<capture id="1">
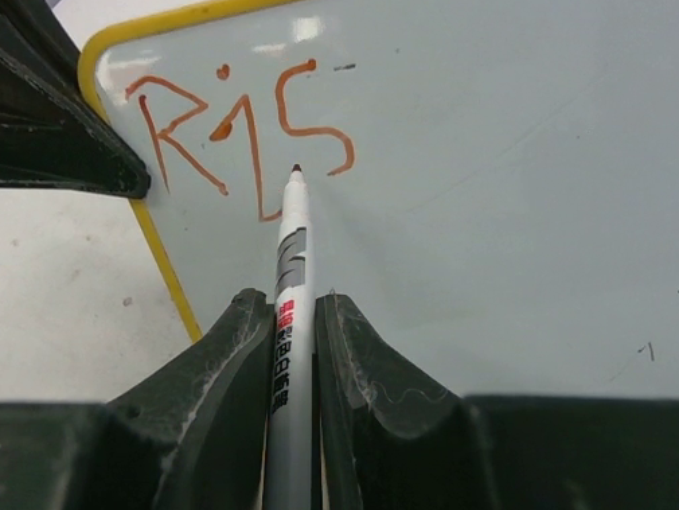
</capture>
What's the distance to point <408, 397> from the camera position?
approximately 0.080 m

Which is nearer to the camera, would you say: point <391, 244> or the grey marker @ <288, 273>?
the grey marker @ <288, 273>

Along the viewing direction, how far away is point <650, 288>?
approximately 0.218 m

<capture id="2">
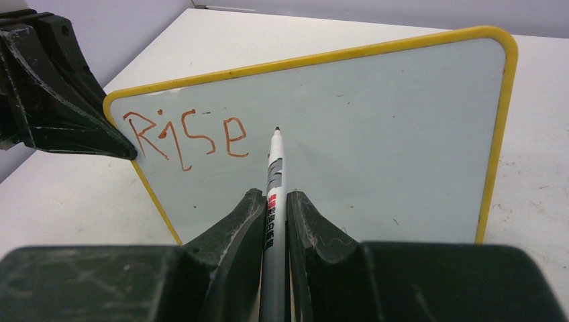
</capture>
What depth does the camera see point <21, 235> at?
approximately 0.479 m

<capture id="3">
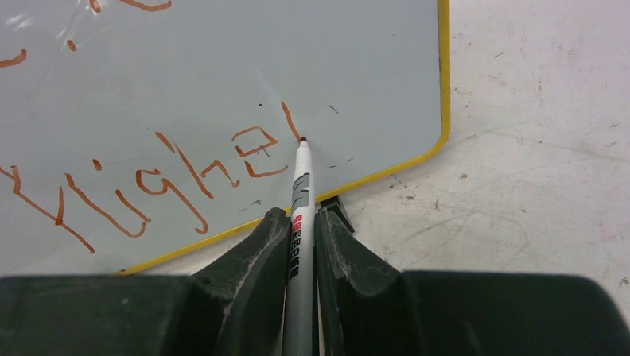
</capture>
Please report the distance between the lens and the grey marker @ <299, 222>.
approximately 0.132 m

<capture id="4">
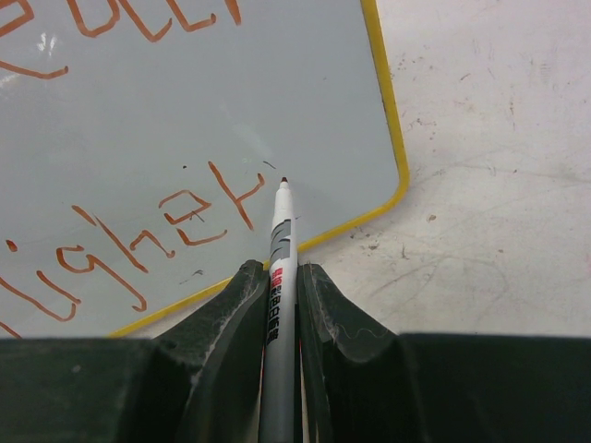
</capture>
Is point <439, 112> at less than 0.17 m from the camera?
nope

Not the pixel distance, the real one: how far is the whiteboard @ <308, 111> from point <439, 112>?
approximately 0.136 m

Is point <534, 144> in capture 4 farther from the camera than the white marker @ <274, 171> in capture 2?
yep

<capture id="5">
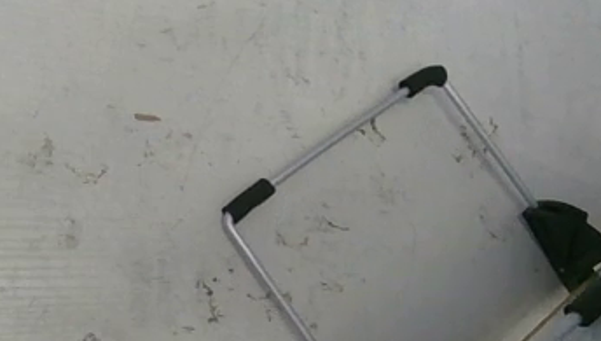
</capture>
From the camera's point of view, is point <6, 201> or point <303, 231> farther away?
point <303, 231>

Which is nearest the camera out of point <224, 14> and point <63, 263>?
point <63, 263>

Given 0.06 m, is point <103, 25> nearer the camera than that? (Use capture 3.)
nope

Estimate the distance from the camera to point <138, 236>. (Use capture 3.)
approximately 0.212 m

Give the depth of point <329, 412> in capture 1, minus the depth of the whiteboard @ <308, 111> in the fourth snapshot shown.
-0.092 m

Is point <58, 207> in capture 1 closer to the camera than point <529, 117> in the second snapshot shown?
nope

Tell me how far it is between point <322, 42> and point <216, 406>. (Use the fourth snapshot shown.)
approximately 0.153 m

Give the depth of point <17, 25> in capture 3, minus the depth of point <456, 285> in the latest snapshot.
-0.295 m

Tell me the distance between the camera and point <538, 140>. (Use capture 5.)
approximately 0.473 m

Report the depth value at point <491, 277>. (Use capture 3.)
approximately 0.033 m

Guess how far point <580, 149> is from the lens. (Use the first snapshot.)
approximately 0.192 m

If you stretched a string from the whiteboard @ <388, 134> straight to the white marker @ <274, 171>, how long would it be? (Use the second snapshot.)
approximately 0.098 m

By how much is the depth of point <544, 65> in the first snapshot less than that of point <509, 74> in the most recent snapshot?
0.295 m

